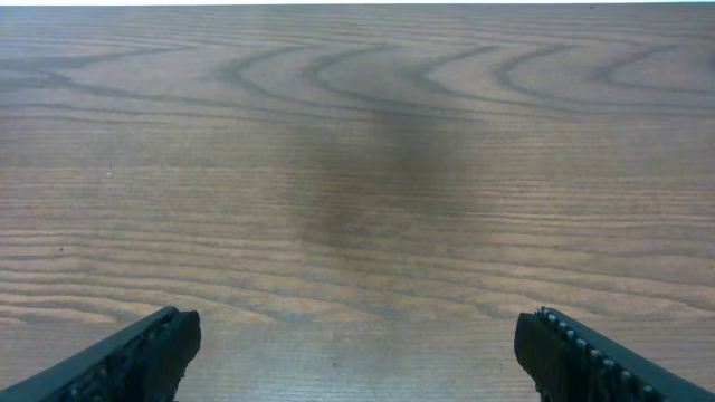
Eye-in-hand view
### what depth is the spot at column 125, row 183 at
Looking through the camera, the spot at column 125, row 183 is about 0.342 m away.

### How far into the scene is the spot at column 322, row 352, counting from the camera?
Judging by eye, the spot at column 322, row 352 is 0.292 m from the camera.

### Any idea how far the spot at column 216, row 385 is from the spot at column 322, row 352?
The direct distance between the spot at column 216, row 385 and the spot at column 322, row 352 works out to 0.087 m.

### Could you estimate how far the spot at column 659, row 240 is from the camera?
Looking through the camera, the spot at column 659, row 240 is about 0.324 m away.

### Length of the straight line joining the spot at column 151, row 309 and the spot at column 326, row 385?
Measured in 3D, the distance from the spot at column 151, row 309 to the spot at column 326, row 385 is 0.160 m.

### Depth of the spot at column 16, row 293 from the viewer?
Measured from the camera, the spot at column 16, row 293 is 0.308 m away.

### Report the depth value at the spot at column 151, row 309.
From where the picture was taken, the spot at column 151, row 309 is about 0.303 m away.

